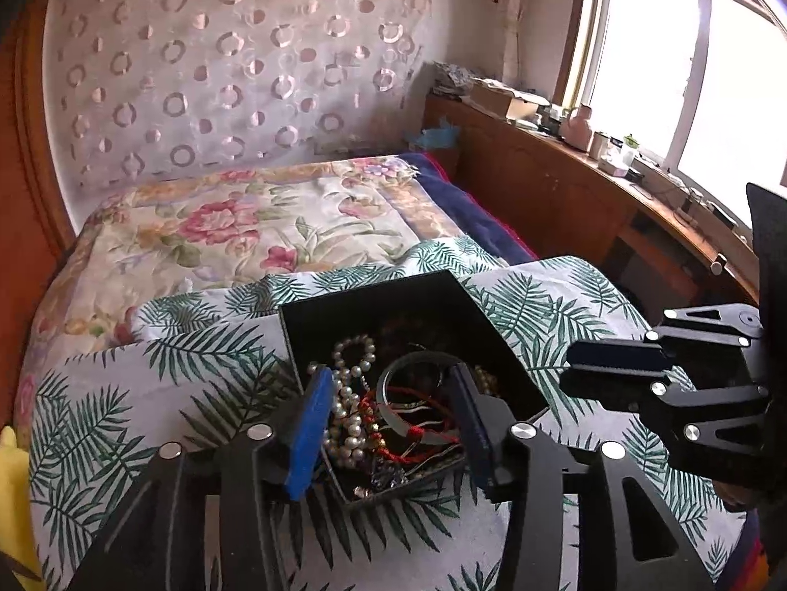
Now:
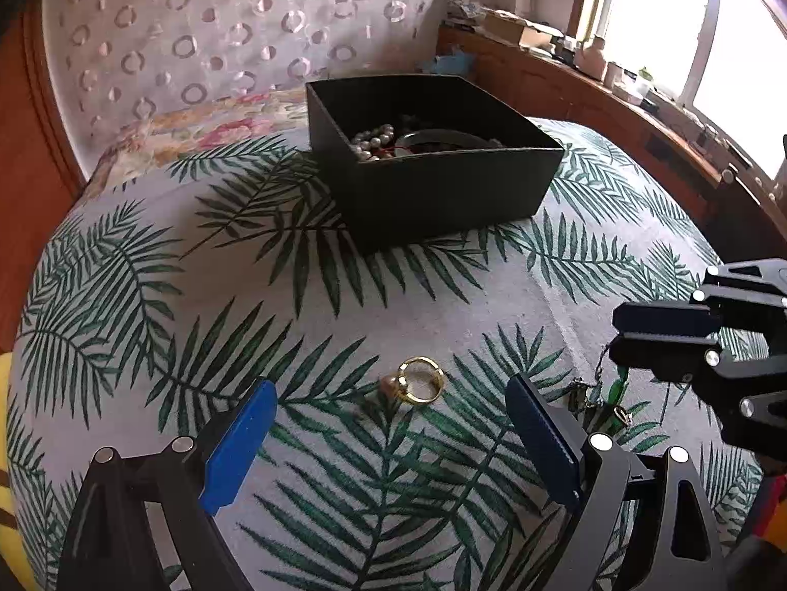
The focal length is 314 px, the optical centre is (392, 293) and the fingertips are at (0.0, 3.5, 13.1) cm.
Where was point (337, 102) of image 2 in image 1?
[311, 320]
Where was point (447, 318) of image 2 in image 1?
[420, 566]
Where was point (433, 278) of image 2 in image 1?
[410, 533]
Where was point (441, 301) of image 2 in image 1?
[416, 553]
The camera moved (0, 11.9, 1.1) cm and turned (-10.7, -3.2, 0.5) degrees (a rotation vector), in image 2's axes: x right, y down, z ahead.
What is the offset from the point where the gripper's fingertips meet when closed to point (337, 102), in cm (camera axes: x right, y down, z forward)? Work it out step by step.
In image 1: (311, 320)
Lens distortion: too large to triangulate
Depth ≈ 19.5 cm
Right of the camera ≈ -3.9 cm
Down from the camera ≈ -13.8 cm
From the fingertips = (right, down, depth) − fingertips = (-3.9, -13.8, 19.5) − (0.0, 3.5, 13.1) = (-3.9, -17.3, 6.4) cm
Between the fingers? no
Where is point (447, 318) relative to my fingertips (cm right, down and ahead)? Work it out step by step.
In image 1: (420, 566)
Lens distortion: too large to triangulate
Depth ≈ 14.4 cm
Right of the camera = (x − centre x) × depth / focal length = (447 − 392) × 14.4 / 314 = 2.5 cm
Down from the camera = (y − centre y) × depth / focal length = (318 − 293) × 14.4 / 314 = 1.1 cm
From the fingertips = (right, down, depth) − fingertips = (2.5, 1.1, 14.4) − (0.0, 3.5, 13.1) = (2.5, -2.4, 1.3) cm
Between the fingers? no
